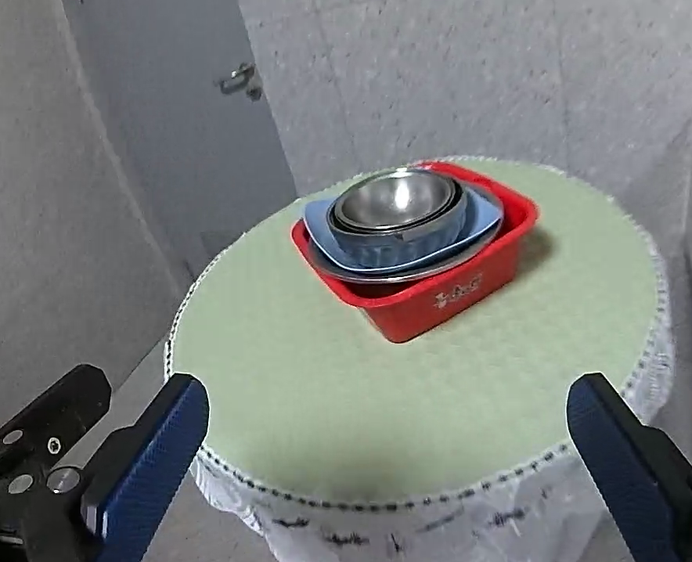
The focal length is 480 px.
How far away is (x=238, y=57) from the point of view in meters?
1.29

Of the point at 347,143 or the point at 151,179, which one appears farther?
the point at 151,179

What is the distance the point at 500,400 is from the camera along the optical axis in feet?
1.23

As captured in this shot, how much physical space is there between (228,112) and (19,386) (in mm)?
1274

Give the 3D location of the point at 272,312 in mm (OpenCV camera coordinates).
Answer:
(-85, 37, 554)

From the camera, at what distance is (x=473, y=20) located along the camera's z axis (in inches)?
37.92

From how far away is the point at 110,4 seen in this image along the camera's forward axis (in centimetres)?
133.3

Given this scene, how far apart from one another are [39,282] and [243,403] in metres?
1.52

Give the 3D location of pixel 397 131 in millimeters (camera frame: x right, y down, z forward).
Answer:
(134, -400, 1239)

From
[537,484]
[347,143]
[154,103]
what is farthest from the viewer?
[154,103]

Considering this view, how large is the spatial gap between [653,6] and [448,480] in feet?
3.38

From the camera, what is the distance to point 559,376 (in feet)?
1.22

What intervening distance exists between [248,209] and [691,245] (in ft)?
4.68

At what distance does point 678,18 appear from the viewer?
0.74 meters

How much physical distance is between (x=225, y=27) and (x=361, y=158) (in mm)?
569

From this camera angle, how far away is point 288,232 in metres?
0.70

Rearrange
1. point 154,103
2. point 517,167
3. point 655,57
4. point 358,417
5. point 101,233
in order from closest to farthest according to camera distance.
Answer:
point 358,417, point 517,167, point 655,57, point 154,103, point 101,233

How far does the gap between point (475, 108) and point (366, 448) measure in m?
0.97

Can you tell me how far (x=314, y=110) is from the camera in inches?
51.10

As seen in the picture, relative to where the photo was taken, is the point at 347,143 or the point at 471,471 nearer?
the point at 471,471

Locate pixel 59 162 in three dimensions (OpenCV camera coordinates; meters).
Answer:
(-1.102, -0.422, 1.559)

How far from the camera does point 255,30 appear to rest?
1.20 meters

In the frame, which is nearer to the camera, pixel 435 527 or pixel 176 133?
pixel 435 527
